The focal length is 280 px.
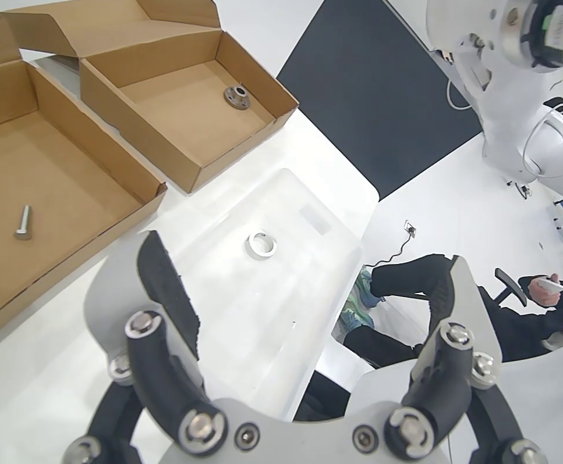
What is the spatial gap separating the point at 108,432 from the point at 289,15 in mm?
3495

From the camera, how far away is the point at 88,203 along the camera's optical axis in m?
0.363

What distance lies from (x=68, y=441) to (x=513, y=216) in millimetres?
5531

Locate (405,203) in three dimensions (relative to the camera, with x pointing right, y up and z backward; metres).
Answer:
(1.096, 0.257, -2.389)

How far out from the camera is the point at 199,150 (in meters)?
0.490

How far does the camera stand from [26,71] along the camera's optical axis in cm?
34.6

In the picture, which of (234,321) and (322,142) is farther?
(322,142)

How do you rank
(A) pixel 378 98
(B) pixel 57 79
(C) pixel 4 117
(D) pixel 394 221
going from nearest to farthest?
(C) pixel 4 117, (B) pixel 57 79, (A) pixel 378 98, (D) pixel 394 221

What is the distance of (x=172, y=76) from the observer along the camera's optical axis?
21.23 inches

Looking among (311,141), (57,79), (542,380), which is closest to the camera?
(542,380)

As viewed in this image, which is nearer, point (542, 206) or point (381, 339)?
point (381, 339)

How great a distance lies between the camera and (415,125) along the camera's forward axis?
3.454 feet

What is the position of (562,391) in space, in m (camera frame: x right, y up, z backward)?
(0.301, -0.171, -0.248)

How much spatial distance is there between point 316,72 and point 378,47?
0.262 metres

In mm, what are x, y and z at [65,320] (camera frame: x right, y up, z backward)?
(-229, -93, -298)

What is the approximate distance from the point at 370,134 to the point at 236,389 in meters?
1.112

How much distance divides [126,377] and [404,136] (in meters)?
1.233

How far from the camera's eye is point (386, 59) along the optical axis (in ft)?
3.202

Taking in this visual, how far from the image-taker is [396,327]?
5.087 feet

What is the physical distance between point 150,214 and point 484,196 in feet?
14.832

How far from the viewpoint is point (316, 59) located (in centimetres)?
110.5

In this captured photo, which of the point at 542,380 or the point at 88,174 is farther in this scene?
the point at 88,174

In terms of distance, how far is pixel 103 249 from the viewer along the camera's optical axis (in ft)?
1.131
